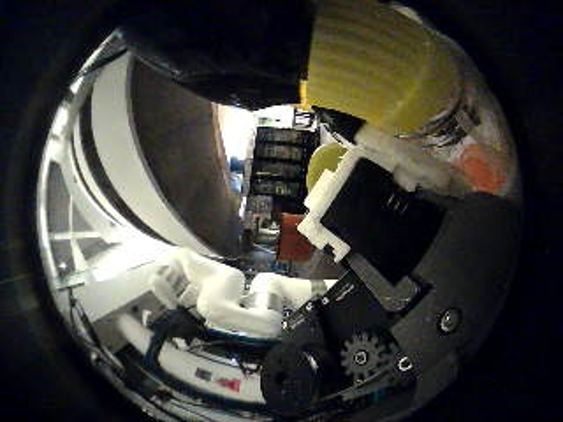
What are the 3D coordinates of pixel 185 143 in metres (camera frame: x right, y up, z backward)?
(-1.540, 1.059, -1.759)

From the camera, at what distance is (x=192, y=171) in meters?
2.089

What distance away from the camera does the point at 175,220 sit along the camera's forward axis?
6.067 ft

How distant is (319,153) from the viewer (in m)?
0.639

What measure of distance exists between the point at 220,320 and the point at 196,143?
8.692ft

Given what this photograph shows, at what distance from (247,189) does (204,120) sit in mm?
1974

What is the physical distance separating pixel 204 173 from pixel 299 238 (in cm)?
233.2

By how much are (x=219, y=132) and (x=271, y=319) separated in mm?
3293

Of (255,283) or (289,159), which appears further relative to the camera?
(289,159)

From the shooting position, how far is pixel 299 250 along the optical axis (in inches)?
107.00

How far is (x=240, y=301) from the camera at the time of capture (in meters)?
0.278

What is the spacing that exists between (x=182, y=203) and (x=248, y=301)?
2346 mm

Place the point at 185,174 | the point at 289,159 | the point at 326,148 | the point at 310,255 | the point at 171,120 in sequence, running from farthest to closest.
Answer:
the point at 289,159 → the point at 310,255 → the point at 185,174 → the point at 171,120 → the point at 326,148

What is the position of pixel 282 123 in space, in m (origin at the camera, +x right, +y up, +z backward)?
(0.074, 2.455, -3.503)

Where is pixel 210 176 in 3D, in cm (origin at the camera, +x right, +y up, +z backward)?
(-148.9, 66.9, -262.2)

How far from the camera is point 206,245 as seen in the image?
2784 millimetres

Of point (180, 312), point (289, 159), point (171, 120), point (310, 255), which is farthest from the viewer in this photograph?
point (289, 159)

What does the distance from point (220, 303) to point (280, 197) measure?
3.582 meters

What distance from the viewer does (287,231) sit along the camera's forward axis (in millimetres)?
2583

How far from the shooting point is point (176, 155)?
165.3 cm

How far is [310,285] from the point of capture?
0.323 metres

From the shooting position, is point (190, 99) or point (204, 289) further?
point (190, 99)

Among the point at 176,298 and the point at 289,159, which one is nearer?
the point at 176,298
